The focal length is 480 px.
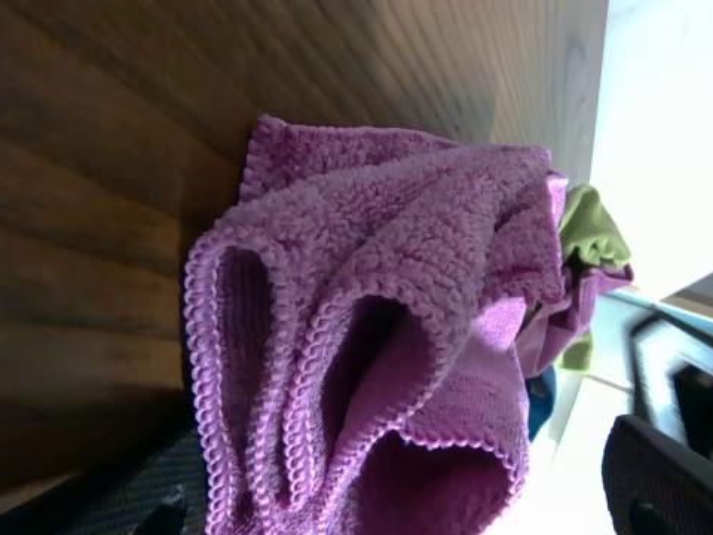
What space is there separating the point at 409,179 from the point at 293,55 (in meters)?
0.032

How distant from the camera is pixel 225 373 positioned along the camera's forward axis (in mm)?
86

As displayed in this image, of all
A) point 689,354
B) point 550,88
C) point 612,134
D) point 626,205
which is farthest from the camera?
point 626,205

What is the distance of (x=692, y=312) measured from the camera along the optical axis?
197.3 cm

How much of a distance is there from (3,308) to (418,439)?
6.4 centimetres

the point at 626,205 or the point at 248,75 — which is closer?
the point at 248,75

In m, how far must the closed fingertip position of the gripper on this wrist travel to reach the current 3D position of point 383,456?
0.013

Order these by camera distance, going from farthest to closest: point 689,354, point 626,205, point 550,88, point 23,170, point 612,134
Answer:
point 626,205 > point 612,134 > point 550,88 > point 689,354 > point 23,170

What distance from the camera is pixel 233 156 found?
0.087 m

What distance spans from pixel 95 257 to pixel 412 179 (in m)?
0.057

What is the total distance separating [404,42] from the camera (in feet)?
0.409

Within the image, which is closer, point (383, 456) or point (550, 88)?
point (383, 456)

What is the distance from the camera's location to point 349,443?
3.35 inches

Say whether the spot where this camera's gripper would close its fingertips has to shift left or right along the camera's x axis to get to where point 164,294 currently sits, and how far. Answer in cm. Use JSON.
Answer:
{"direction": "left", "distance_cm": 4.0}

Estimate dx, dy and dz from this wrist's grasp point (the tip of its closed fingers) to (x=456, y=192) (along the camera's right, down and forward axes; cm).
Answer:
(1.2, -4.9, 0.0)

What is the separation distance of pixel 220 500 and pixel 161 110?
0.068 meters

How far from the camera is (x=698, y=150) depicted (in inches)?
25.74

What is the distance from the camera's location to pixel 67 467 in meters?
0.079

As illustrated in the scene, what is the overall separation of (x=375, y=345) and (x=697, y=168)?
0.841m

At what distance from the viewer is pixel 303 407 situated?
3.18 inches

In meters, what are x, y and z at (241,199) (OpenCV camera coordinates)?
(-0.021, -0.012, 0.091)

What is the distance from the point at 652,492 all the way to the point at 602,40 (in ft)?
1.664

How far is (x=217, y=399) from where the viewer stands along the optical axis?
86 millimetres

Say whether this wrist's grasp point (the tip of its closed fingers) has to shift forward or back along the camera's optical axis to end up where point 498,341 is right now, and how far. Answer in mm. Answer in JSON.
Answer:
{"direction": "forward", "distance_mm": 18}

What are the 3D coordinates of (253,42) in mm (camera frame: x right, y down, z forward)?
(-17, -38, 82)

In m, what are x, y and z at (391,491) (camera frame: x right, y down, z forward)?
(0.008, 0.050, 0.106)
